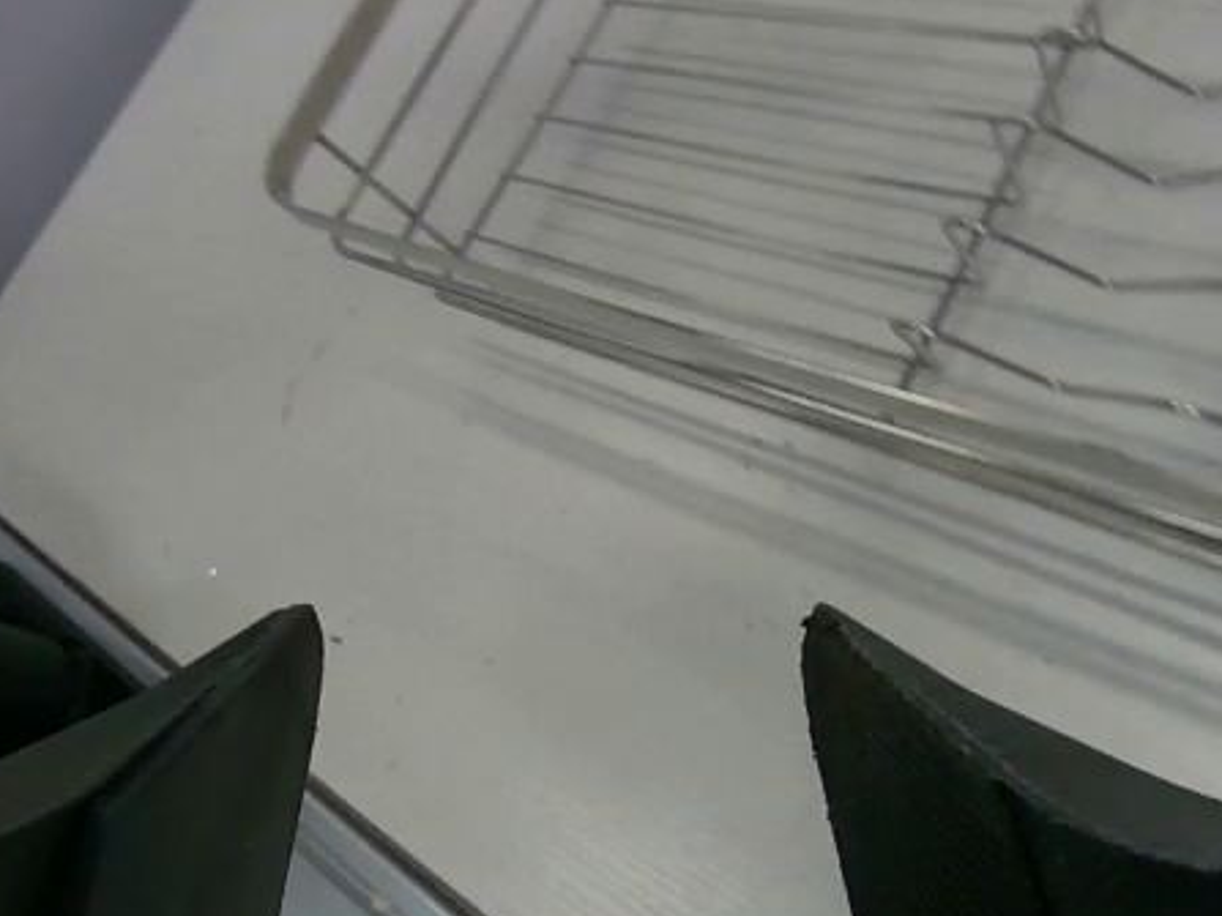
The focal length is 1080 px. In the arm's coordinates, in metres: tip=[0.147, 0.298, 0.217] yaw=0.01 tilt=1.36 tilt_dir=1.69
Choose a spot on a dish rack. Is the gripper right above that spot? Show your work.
Dish rack: pixel (955, 140)
Where the gripper would land: (877, 822)
Offset right in the image: about 0.057 m
Offset up in the image: about 0.227 m
Image right, in the arm's axes = (cos(yaw), sin(yaw)) = (cos(0.01), sin(0.01)) = (1.000, 0.010)
Image up, in the arm's axes = (-sin(yaw), cos(yaw)) = (-0.010, 1.000)
Move = offset right * image right + offset up * image up = 0.057 * (1.000, 0.010) + 0.227 * (-0.010, 1.000) = (0.055, 0.228) m
New position = tip + move = (0.147, 0.298) + (0.055, 0.228) = (0.202, 0.526) m
Distance to move = sqrt(0.055^2 + 0.228^2) = 0.235 m
Lined up (within 0.02 m)? 0.235 >= 0.02, so no
